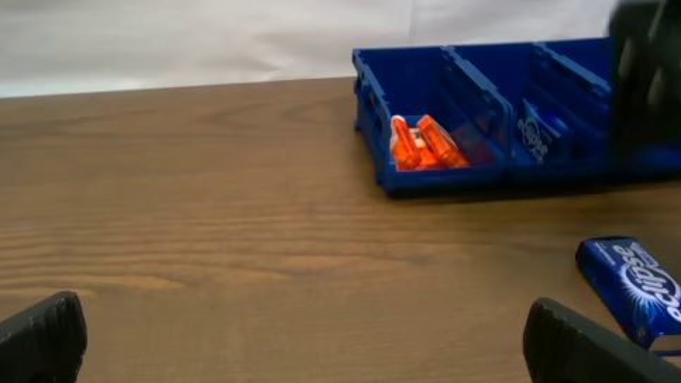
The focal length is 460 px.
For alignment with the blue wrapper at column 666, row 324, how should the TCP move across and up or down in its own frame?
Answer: 20.1 cm to the right, 12.4 cm down.
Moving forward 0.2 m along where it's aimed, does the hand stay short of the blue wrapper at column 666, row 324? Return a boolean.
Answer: false
